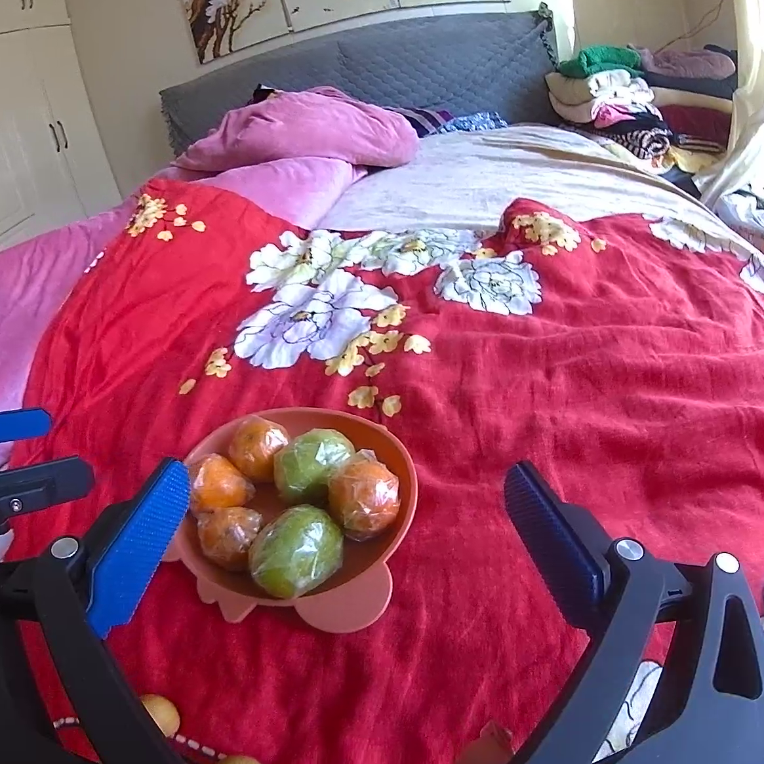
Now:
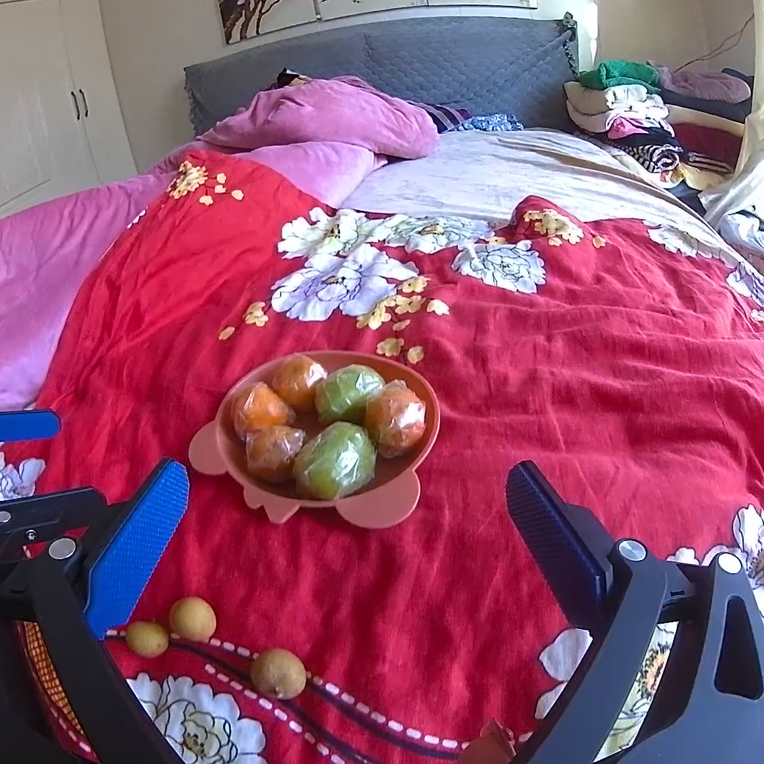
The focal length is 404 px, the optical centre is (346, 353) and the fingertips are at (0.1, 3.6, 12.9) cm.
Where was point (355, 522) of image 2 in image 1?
[316, 625]
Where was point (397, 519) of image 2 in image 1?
[364, 623]
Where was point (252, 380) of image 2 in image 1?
[209, 445]
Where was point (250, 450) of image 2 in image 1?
[202, 535]
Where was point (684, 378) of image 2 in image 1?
[709, 410]
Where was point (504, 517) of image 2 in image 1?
[493, 619]
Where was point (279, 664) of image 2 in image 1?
out of view
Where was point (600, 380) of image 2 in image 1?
[611, 423]
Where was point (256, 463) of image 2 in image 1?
[210, 551]
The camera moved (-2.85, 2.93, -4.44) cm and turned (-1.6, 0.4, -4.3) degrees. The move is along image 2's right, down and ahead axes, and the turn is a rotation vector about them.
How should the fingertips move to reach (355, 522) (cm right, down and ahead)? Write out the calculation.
In image 1: (316, 625)
Lens distortion: too large to triangulate
Estimated depth ~ 20.1 cm
Right of the camera ~ 0.5 cm
Down from the camera ~ 9.0 cm
Offset = (right, down, depth) - fingertips = (0.5, 9.0, 20.1) - (0.1, 3.6, 12.9) = (0.4, 5.4, 7.2) cm
Would closing now pinch that exact spot? no
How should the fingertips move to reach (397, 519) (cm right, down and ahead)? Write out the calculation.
In image 1: (364, 623)
Lens distortion: too large to triangulate
Estimated depth ~ 19.9 cm
Right of the camera ~ 2.7 cm
Down from the camera ~ 8.8 cm
Offset = (right, down, depth) - fingertips = (2.7, 8.8, 19.9) - (0.1, 3.6, 12.9) = (2.6, 5.2, 7.0) cm
Would closing now pinch that exact spot? no
